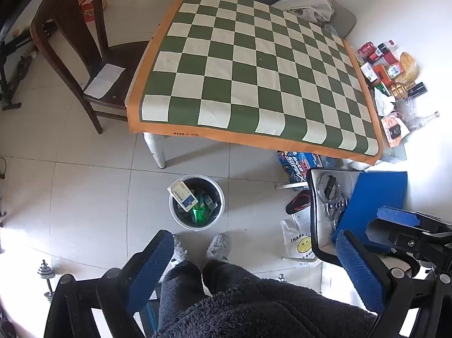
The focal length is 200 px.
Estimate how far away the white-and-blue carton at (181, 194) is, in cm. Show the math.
True span ≈ 13.5 cm
Opposite edges: (172, 183), (193, 207)
Apparent span = sqrt((193 - 172)^2 + (207 - 183)^2) = 32 px
Depth = focal length * true span / apparent span = 200 * 13.5 / 32 = 84.4 cm
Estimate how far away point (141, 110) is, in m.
0.383
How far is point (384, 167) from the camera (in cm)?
92.1
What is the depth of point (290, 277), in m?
1.180
